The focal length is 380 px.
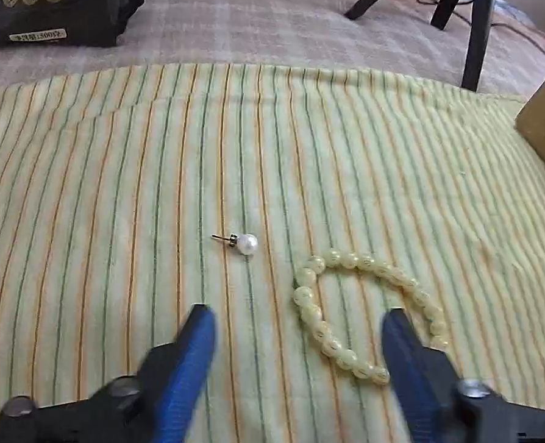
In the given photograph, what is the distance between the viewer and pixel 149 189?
0.158 metres

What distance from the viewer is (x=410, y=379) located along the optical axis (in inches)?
3.19

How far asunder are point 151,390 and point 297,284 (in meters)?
0.082

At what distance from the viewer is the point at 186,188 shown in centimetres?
16.3

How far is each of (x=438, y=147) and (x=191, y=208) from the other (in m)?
0.150

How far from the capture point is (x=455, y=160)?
0.680ft

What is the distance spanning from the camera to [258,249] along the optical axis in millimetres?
153

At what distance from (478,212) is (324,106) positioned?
108 millimetres

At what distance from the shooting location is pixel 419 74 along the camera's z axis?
10.41 inches

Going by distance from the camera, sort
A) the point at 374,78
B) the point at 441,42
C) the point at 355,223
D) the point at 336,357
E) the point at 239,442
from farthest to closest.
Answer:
the point at 441,42, the point at 374,78, the point at 355,223, the point at 336,357, the point at 239,442

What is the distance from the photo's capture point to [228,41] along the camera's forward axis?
23.7 centimetres

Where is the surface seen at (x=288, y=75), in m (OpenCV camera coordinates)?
(0.009, -0.090, 0.220)

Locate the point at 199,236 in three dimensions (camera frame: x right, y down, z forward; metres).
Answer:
(-0.030, 0.006, 0.151)

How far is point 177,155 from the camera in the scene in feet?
0.563

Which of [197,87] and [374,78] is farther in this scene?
[374,78]

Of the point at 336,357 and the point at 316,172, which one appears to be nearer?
the point at 336,357

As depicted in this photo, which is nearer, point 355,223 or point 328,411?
point 328,411

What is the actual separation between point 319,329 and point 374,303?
2.9 cm

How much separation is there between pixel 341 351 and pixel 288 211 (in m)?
0.065

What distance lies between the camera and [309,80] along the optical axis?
0.733ft

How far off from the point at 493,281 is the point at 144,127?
192mm

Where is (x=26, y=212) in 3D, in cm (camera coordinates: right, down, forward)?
(-10.8, -0.4, 14.0)

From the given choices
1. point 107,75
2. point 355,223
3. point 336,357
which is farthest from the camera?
point 107,75
